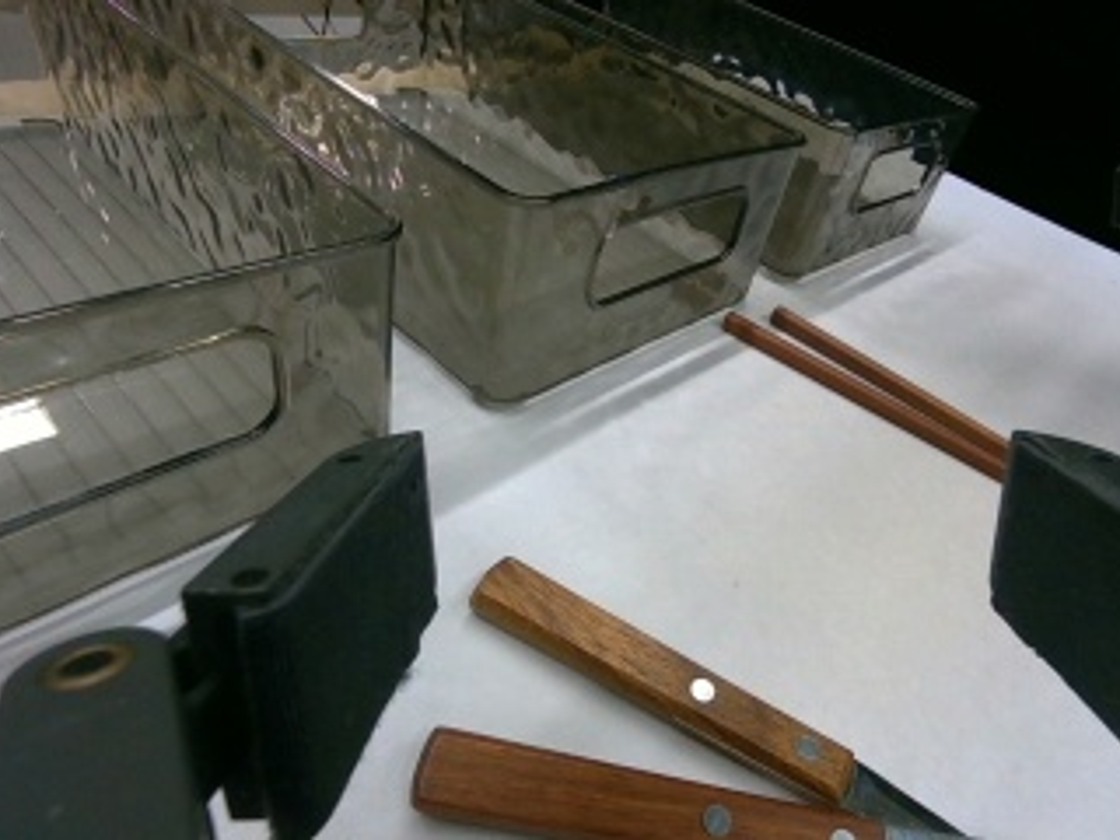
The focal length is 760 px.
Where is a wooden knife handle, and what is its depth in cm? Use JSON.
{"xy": [523, 603], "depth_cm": 18.7}
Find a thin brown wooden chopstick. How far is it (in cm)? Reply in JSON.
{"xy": [740, 323], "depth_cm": 32.3}
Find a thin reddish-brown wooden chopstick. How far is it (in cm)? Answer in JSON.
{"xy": [792, 323], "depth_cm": 33.3}
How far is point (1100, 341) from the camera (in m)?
0.409
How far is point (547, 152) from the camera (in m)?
0.406
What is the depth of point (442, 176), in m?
0.218
